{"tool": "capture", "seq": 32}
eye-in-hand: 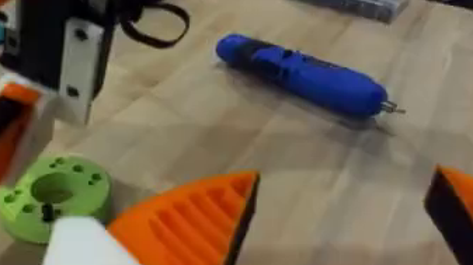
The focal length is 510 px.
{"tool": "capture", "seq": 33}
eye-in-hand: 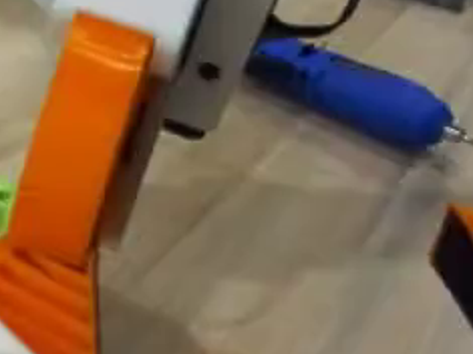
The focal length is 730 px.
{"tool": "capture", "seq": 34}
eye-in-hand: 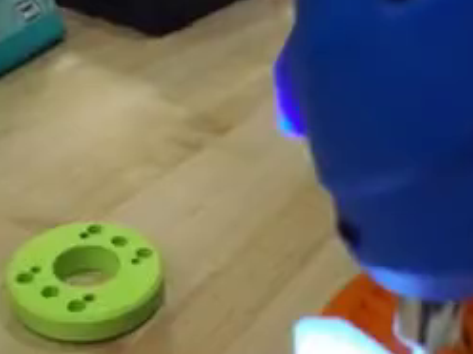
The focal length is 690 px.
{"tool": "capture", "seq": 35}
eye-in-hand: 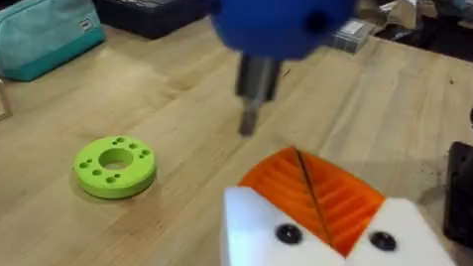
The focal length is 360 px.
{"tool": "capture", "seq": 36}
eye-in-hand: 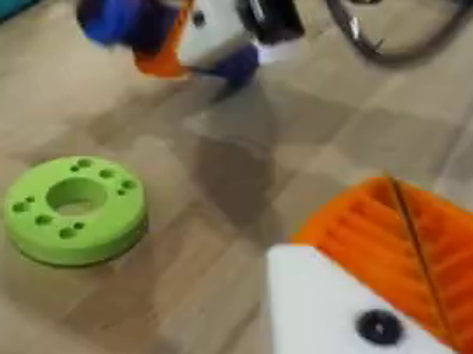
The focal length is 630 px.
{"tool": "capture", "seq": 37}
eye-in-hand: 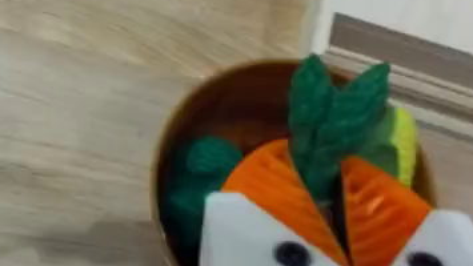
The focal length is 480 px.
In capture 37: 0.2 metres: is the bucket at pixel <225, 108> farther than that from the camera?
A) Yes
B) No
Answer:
A) Yes
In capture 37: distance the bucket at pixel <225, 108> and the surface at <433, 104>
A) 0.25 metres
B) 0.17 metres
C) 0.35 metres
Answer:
B) 0.17 metres
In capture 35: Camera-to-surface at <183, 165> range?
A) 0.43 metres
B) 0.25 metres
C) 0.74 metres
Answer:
A) 0.43 metres
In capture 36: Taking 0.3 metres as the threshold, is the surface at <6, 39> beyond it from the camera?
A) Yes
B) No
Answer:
A) Yes
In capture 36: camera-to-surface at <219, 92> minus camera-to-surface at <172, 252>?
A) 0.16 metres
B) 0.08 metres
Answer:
A) 0.16 metres
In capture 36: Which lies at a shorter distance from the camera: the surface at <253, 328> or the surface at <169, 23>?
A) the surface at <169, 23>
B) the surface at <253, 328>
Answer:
B) the surface at <253, 328>
